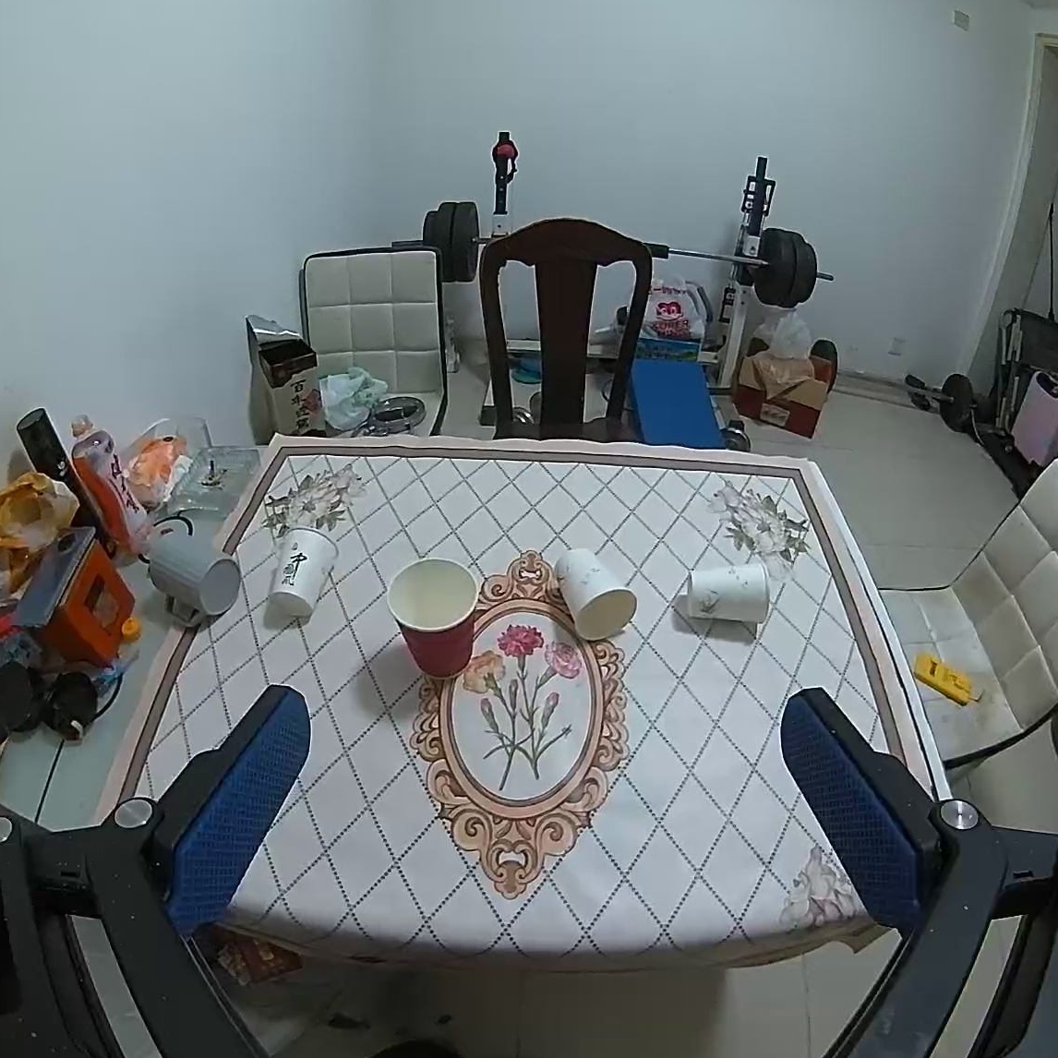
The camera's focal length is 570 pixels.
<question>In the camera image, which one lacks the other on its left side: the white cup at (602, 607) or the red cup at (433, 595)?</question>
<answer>The red cup.</answer>
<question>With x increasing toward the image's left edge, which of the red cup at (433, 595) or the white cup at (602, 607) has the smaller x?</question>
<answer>The white cup.</answer>
